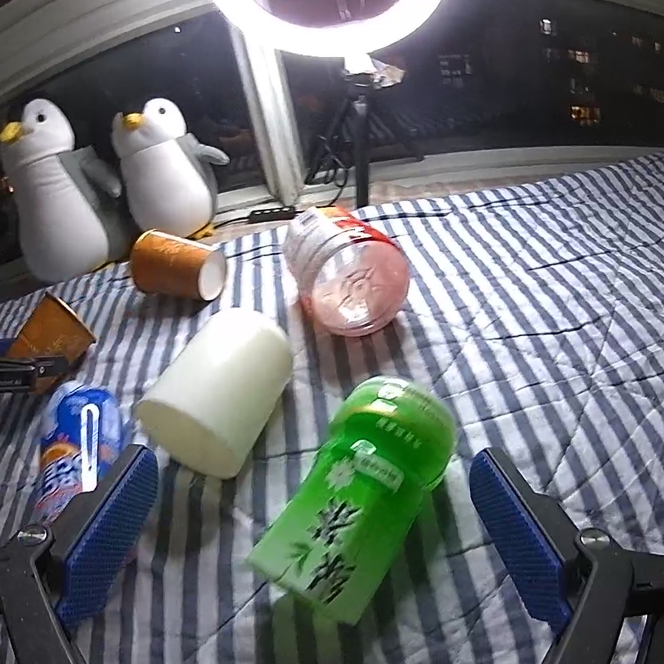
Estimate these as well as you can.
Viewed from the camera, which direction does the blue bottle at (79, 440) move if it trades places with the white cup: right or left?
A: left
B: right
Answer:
B
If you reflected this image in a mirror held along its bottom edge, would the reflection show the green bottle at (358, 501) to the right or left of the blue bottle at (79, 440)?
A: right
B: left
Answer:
A
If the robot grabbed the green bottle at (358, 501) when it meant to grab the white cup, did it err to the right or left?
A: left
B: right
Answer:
B
